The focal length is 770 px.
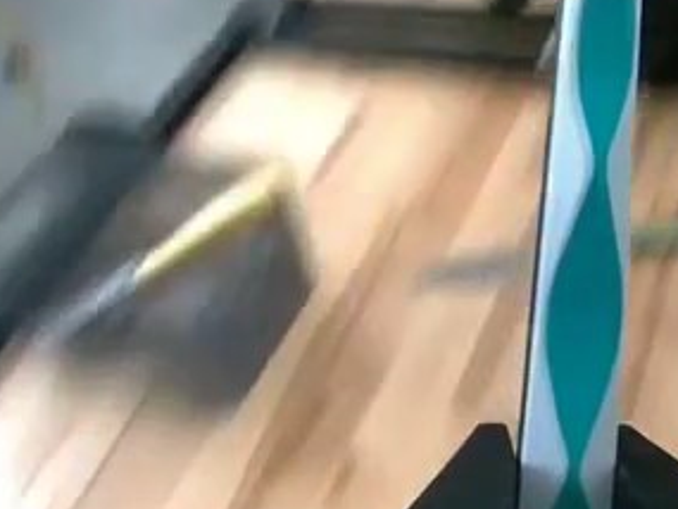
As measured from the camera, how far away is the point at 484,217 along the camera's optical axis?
51.3 cm

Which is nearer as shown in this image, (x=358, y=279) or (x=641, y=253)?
(x=641, y=253)

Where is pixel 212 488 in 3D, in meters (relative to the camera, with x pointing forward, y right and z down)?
(0.442, -0.069, 0.132)

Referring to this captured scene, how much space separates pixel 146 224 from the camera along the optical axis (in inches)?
23.73

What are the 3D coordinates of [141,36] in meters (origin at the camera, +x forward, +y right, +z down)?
(2.638, -0.598, -0.675)

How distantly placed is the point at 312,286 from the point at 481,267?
110 millimetres

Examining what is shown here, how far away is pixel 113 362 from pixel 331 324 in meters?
0.144

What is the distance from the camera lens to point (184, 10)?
267.1 cm

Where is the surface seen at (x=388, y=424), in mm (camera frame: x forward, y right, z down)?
(432, 29, 96)

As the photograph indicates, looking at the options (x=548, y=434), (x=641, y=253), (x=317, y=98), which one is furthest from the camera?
(x=317, y=98)

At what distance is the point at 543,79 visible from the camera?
0.585 m

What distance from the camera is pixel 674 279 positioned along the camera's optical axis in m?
0.433

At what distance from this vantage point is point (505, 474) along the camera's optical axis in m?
0.082

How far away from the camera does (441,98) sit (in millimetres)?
606

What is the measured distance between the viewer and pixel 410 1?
0.678 metres

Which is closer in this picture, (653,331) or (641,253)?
(653,331)

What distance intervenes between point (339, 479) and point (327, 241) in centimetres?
17.9

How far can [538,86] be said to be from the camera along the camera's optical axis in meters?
0.582

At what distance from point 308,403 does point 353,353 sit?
41mm

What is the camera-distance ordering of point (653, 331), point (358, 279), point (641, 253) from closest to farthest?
point (653, 331) < point (641, 253) < point (358, 279)

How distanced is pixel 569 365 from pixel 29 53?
2.917 meters

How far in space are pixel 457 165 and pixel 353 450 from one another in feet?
0.743
